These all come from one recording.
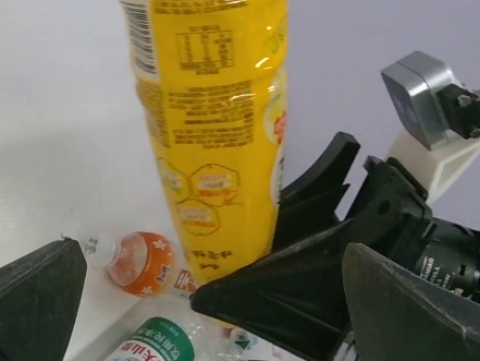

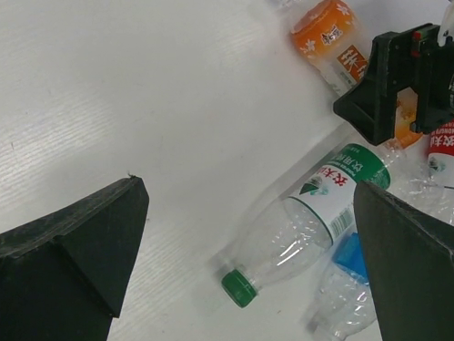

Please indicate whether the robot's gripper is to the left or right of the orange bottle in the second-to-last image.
right

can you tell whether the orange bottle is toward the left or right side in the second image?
right

